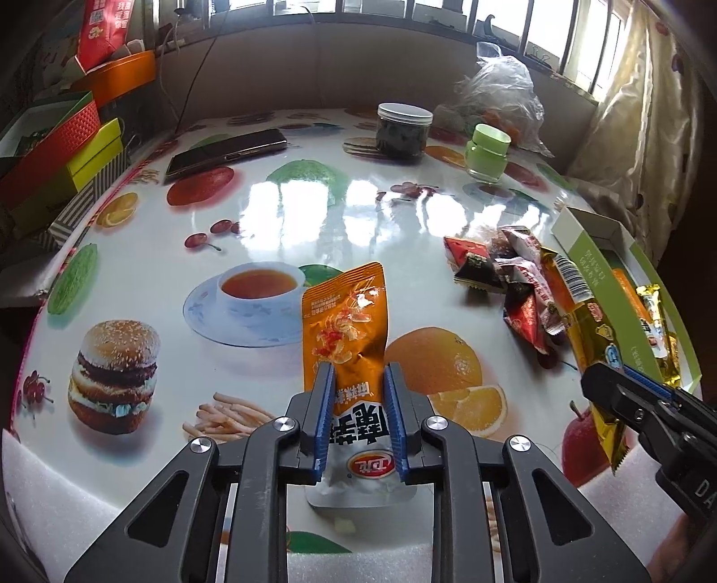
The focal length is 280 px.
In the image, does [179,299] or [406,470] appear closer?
[406,470]

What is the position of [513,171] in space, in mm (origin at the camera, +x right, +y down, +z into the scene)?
(241, -198, 338)

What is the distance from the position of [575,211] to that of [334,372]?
30.2 centimetres

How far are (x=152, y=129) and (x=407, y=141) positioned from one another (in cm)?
54.4

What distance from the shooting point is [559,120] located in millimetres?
458

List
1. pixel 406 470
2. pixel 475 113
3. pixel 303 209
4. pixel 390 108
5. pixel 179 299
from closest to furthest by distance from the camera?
pixel 406 470 → pixel 179 299 → pixel 303 209 → pixel 390 108 → pixel 475 113

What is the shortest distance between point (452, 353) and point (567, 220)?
20.9cm

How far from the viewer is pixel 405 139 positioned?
0.967ft

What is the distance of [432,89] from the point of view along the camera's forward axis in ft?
1.44

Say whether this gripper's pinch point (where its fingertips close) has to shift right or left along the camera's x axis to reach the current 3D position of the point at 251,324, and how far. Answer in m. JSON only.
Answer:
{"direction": "left", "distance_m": 0.063}

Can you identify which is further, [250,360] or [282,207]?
[282,207]

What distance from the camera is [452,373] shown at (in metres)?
0.15

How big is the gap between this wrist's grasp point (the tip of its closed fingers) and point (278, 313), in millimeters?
64

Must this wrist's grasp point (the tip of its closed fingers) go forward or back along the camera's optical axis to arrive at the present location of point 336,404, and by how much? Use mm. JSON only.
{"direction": "back", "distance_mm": 23}

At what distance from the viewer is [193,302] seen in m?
0.16

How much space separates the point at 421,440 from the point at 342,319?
0.220 ft

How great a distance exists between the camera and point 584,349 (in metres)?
0.10

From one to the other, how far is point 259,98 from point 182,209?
0.38 metres

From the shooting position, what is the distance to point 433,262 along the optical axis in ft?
0.65

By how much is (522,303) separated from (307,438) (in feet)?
0.51

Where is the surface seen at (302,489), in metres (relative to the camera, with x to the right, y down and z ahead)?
(-0.026, 0.089, 0.107)

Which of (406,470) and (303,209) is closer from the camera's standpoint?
(406,470)

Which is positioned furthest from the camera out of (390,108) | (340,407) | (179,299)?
(390,108)

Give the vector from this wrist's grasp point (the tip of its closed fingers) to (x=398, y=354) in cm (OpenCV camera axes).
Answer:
(2.4, -0.5, 2.2)

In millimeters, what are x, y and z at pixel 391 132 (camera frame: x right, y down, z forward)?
(43, -206, 291)

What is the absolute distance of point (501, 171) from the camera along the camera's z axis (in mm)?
287

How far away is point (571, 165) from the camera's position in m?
0.52
